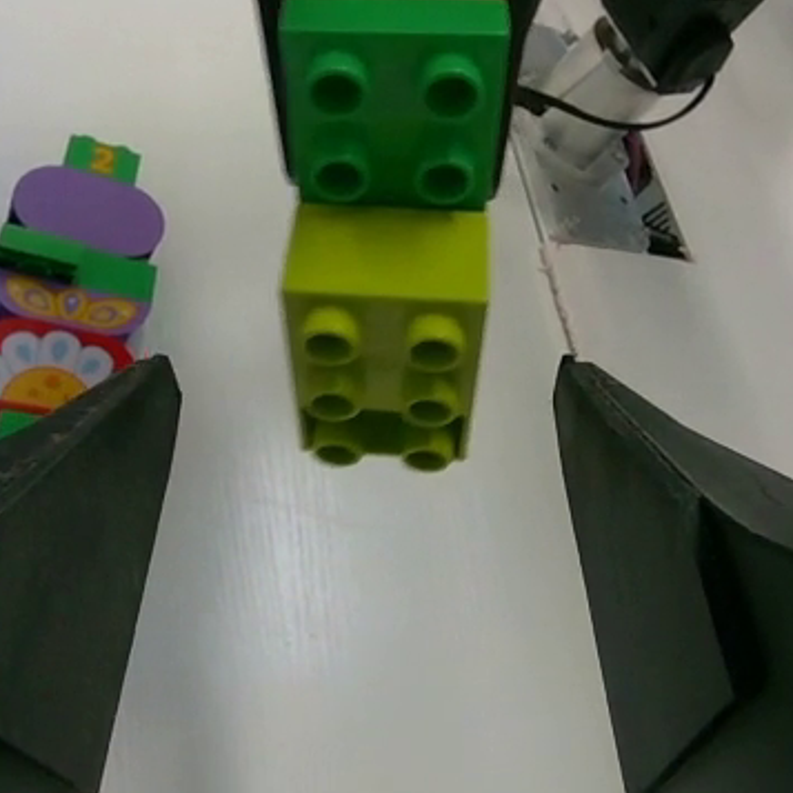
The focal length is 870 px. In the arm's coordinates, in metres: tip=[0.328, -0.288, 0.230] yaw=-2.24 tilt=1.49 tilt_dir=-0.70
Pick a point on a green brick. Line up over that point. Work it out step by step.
Green brick: pixel (396, 81)
Going straight down, the gripper lands at: (362, 384)
Gap right in the picture ~ -0.014 m (measured in the arm's xy plane; from this camera angle, the point appears right of the landing spot)
Gap up in the picture ~ 0.024 m
Picture right, in the arm's axes = (cos(yaw), sin(yaw)) = (cos(-2.24), sin(-2.24)) = (-0.620, -0.784)
Picture up, in the arm's axes = (-sin(yaw), cos(yaw)) = (0.784, -0.620)
Move = gap right * picture right + gap up * picture up = -0.014 * (-0.620, -0.784) + 0.024 * (0.784, -0.620) = (0.027, -0.004) m
Goal = tip + move = (0.328, -0.288) + (0.027, -0.004) = (0.355, -0.292) m
Length of the move = sqrt(0.027**2 + (-0.004)**2) = 0.027 m
Lined up before the move (within 0.02 m)? 0.027 >= 0.02, so no
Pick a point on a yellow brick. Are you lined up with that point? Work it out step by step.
Yellow brick: pixel (385, 285)
Going straight down, the gripper lands at: (362, 384)
Gap right in the picture ~ -0.007 m (measured in the arm's xy plane; from this camera angle, the point appears right of the landing spot)
Gap up in the picture ~ 0.004 m
Picture right, in the arm's axes = (cos(yaw), sin(yaw)) = (cos(-2.24), sin(-2.24)) = (-0.620, -0.784)
Picture up, in the arm's axes = (-sin(yaw), cos(yaw)) = (0.784, -0.620)
Move = gap right * picture right + gap up * picture up = -0.007 * (-0.620, -0.784) + 0.004 * (0.784, -0.620) = (0.007, 0.003) m
Goal = tip + move = (0.328, -0.288) + (0.007, 0.003) = (0.335, -0.285) m
Length of the move = sqrt(0.007**2 + 0.003**2) = 0.008 m
Lined up (within 0.02 m)? 0.008 < 0.02, so yes
